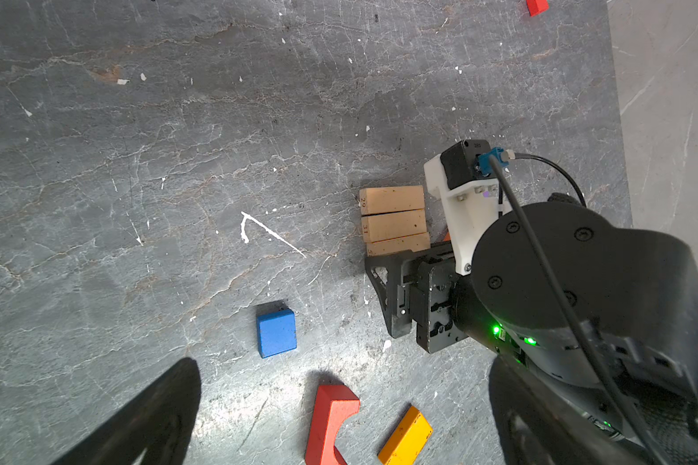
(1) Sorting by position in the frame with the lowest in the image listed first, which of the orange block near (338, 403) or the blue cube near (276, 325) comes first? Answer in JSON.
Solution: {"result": "the orange block"}
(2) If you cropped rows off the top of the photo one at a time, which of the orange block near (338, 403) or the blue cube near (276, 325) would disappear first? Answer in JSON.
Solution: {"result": "the blue cube"}
